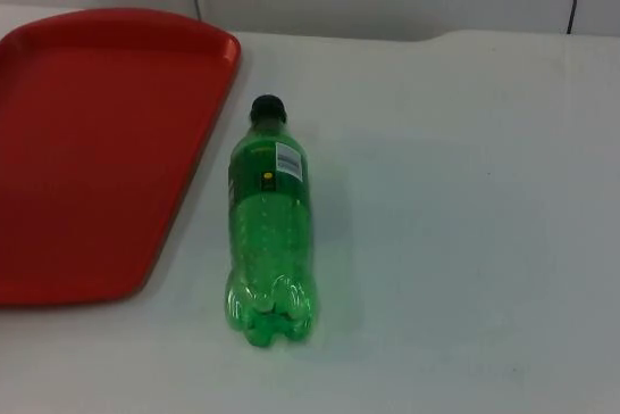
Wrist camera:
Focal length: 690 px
<question>Starting from the centre of the picture, which direction leads away from the red tray @ (106, 97), left or right?
(A) right
(B) left</question>
<answer>(A) right</answer>
<question>Is it true that the part of the red tray @ (106, 97) is anywhere but the right half of the image?
(A) yes
(B) no</question>
<answer>(A) yes</answer>
